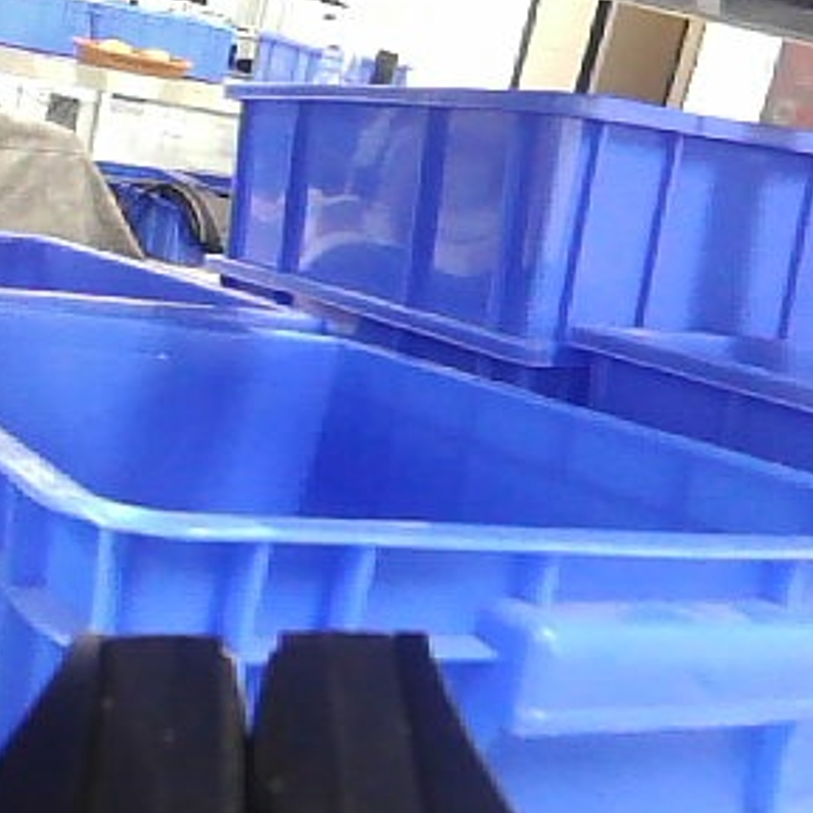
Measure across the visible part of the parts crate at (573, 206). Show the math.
Physical size ~ 15.1 cm
Endpoints: (567, 339), (578, 96)
Size in pixels = sqrt((578 - 567)**2 + (339 - 96)**2) = 243 px
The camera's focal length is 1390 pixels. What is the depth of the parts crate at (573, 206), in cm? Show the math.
Depth = focal length * physical size / size in pixels = 1390 * 15.1 / 243 = 86.4 cm
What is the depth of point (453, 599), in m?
0.319
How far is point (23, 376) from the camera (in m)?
0.668
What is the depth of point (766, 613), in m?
0.358
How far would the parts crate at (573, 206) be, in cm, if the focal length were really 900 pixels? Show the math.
Depth = focal length * physical size / size in pixels = 900 * 15.1 / 243 = 55.9 cm
